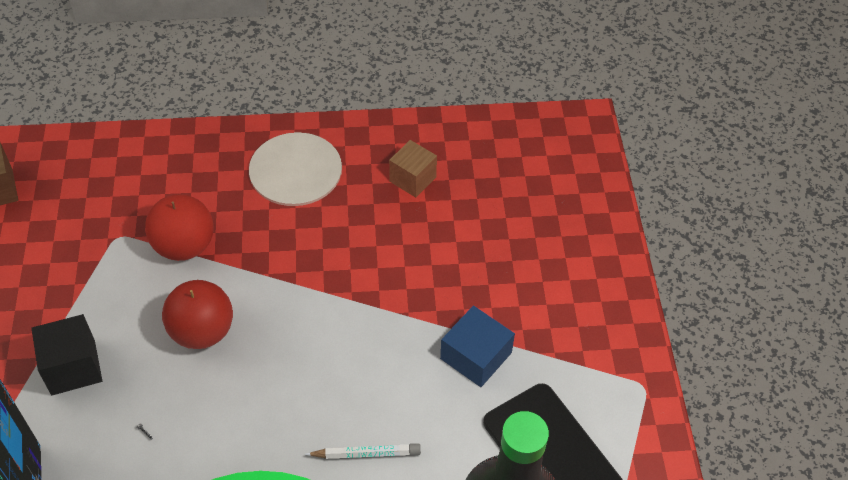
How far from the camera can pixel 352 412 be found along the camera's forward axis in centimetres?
106.5

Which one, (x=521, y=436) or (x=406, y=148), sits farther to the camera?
(x=406, y=148)

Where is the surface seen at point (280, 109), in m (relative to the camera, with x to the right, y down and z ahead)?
(-0.332, -0.302, 2.553)

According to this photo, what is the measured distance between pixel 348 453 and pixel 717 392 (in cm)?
128.2

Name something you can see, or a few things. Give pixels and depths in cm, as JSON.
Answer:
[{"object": "block", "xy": [477, 346], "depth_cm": 106.7}, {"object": "coaster", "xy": [295, 169], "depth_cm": 123.8}]

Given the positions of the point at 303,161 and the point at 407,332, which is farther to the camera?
the point at 303,161

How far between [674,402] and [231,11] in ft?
6.306

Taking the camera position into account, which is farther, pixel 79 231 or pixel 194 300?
pixel 79 231

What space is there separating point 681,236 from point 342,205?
4.297ft

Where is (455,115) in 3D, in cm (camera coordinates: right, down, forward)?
(3.7, -14.6, 129.5)

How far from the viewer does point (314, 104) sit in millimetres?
2564

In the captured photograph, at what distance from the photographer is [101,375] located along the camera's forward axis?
1.084 metres

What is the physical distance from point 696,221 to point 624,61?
19.39 inches

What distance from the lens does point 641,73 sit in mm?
2640

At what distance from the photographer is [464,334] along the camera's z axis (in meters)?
1.075

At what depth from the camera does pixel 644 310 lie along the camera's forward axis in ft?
3.739

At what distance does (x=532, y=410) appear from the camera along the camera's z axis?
41.76 inches

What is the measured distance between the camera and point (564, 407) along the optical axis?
1.063m
